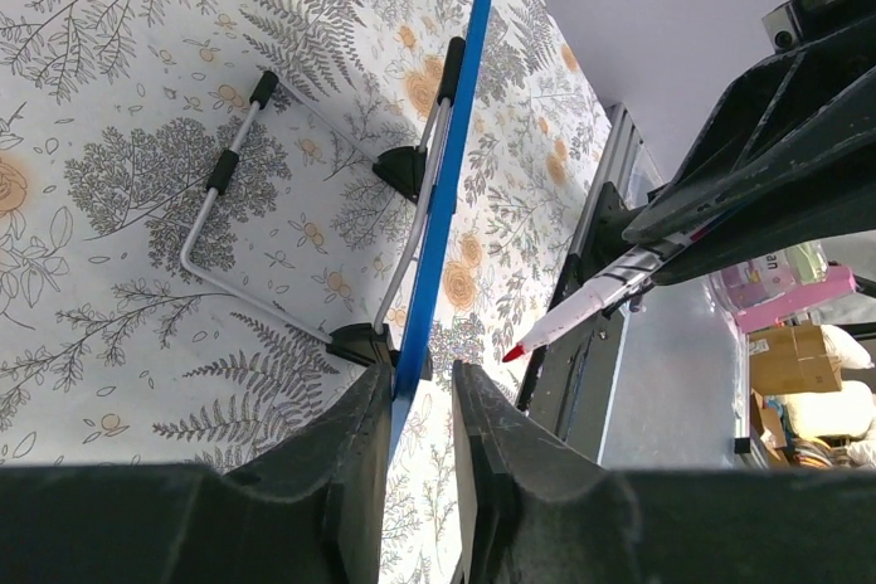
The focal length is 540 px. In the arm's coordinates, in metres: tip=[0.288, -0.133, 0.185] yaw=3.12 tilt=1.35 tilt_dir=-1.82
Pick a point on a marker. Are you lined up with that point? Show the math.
Marker: pixel (585, 306)
Spot straight below the gripper: (180, 438)
Gap right in the image ≈ 0.040 m
Gap up in the image ≈ 0.024 m
Image right, in the arm's axes = (cos(yaw), sin(yaw)) = (cos(3.12), sin(3.12)) = (-1.000, 0.022)
Image up, in the arm's axes = (-sin(yaw), cos(yaw)) = (-0.022, -1.000)
Move = gap right × image right + gap up × image up = 0.040 × (-1.000, 0.022) + 0.024 × (-0.022, -1.000) = (-0.041, -0.023) m
New position = tip + move = (0.288, -0.133) + (-0.041, -0.023) = (0.247, -0.156) m
Distance to move = √((-0.041)² + (-0.023)²) = 0.047 m
Lined up (within 0.02 m)? 0.047 ≥ 0.02, so no
